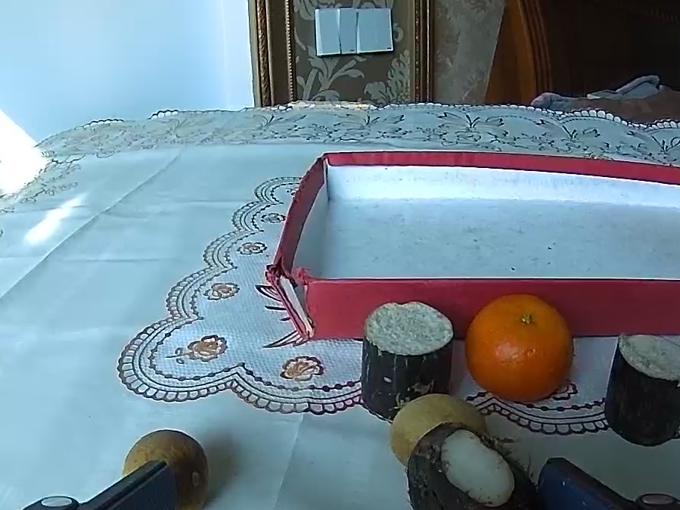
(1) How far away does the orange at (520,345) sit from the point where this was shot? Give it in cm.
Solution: 20.1 centimeters.
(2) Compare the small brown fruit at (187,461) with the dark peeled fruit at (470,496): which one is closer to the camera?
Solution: The dark peeled fruit.
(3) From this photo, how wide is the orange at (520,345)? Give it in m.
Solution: 0.041 meters.
